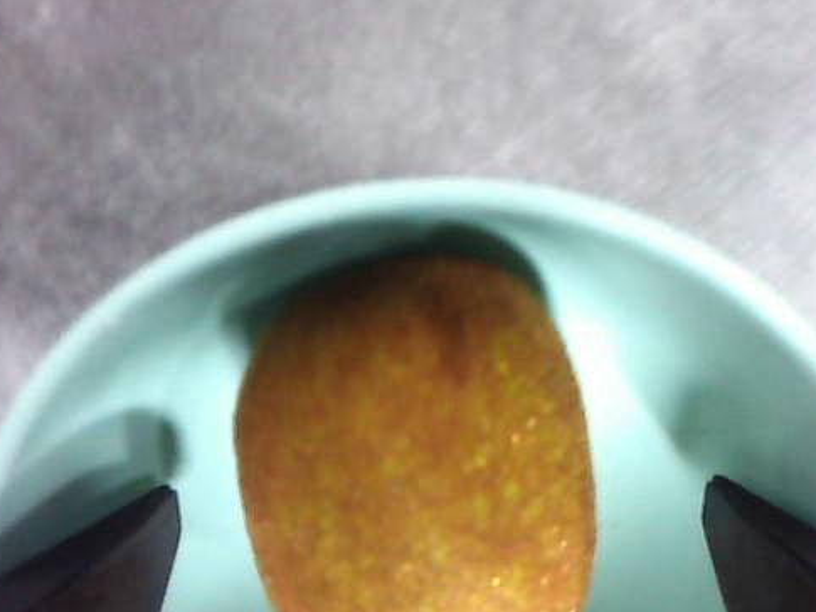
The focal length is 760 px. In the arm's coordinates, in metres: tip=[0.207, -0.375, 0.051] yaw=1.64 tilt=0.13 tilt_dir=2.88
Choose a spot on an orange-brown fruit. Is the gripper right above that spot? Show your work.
Orange-brown fruit: at (414, 469)
Spot straight below the gripper: (451, 502)
Error right in the picture ≈ -0.005 m
Error up in the picture ≈ 0.013 m
Picture right, in the arm's axes = (cos(yaw), sin(yaw)) = (cos(1.64), sin(1.64)) = (-0.069, 0.998)
Picture up, in the arm's axes = (-sin(yaw), cos(yaw)) = (-0.998, -0.069)
Move = error right · picture right + error up · picture up = -0.005 · (-0.069, 0.998) + 0.013 · (-0.998, -0.069) = (-0.013, -0.006) m
Target = tip + move = (0.207, -0.375) + (-0.013, -0.006) = (0.194, -0.381) m
Distance to move = √((-0.013)² + (-0.006)²) = 0.014 m
Lined up (within 0.02 m)? 0.014 < 0.02, so yes
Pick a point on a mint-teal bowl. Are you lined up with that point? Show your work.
Mint-teal bowl: at (736, 300)
Spot straight below the gripper: (451, 502)
Error right in the picture ≈ 0.045 m
Error up in the picture ≈ 0.032 m
Picture right, in the arm's axes = (cos(yaw), sin(yaw)) = (cos(1.64), sin(1.64)) = (-0.069, 0.998)
Picture up, in the arm's axes = (-sin(yaw), cos(yaw)) = (-0.998, -0.069)
Move = error right · picture right + error up · picture up = 0.045 · (-0.069, 0.998) + 0.032 · (-0.998, -0.069) = (-0.035, 0.043) m
Target = tip + move = (0.207, -0.375) + (-0.035, 0.043) = (0.172, -0.332) m
Distance to move = √((-0.035)² + 0.043²) = 0.055 m
Lined up (within 0.02 m)? 0.055 ≥ 0.02, so no
